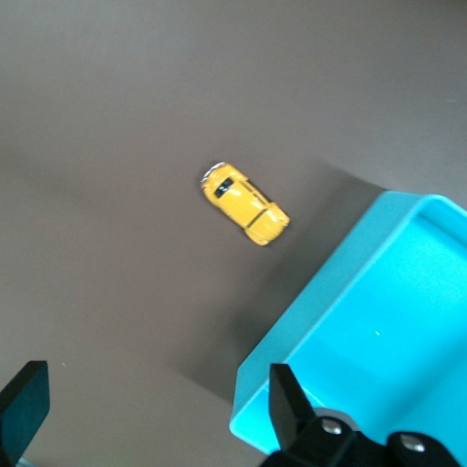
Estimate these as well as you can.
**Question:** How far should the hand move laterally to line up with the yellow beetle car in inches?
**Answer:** right by 2 inches

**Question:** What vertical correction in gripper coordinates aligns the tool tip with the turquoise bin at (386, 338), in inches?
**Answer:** down by 4 inches

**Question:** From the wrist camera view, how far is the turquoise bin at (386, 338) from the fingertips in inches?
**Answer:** 16 inches

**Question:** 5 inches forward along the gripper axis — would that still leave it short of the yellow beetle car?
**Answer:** yes

